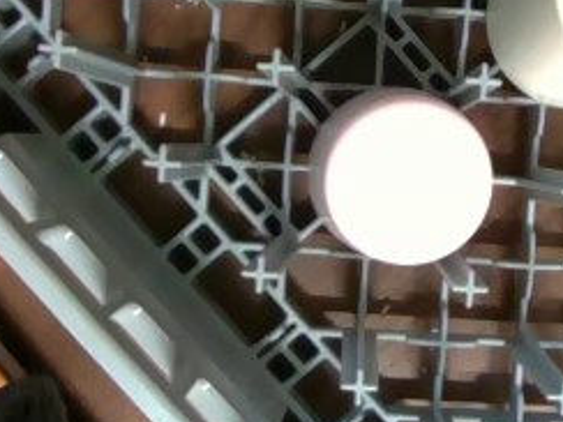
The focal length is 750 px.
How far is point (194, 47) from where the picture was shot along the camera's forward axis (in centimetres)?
35.8

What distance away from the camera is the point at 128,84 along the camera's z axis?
0.350 meters

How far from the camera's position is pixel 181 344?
31.0 centimetres

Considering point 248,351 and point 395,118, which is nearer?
point 395,118

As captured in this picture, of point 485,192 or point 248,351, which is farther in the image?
point 248,351

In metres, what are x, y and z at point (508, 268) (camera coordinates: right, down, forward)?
(0.108, 0.028, 0.345)

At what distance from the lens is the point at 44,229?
289mm

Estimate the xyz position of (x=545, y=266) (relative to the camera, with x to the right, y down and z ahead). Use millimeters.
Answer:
(124, 26, 339)

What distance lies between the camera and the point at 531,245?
33.7cm

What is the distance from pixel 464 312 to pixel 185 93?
16.7cm

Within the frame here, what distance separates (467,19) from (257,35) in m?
0.098

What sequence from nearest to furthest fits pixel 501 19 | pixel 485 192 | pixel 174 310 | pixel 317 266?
pixel 485 192, pixel 501 19, pixel 174 310, pixel 317 266

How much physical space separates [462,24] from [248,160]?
0.115 m

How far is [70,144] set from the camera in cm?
35.9

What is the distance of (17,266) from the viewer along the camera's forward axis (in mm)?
274

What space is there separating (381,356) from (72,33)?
0.208 m

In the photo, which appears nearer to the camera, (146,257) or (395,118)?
(395,118)

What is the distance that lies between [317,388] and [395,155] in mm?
156

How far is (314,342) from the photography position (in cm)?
35.6

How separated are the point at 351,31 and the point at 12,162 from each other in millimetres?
148

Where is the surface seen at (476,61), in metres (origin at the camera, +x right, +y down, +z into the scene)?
(0.090, -0.069, 0.335)

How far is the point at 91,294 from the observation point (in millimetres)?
282

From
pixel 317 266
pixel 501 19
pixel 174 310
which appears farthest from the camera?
pixel 317 266
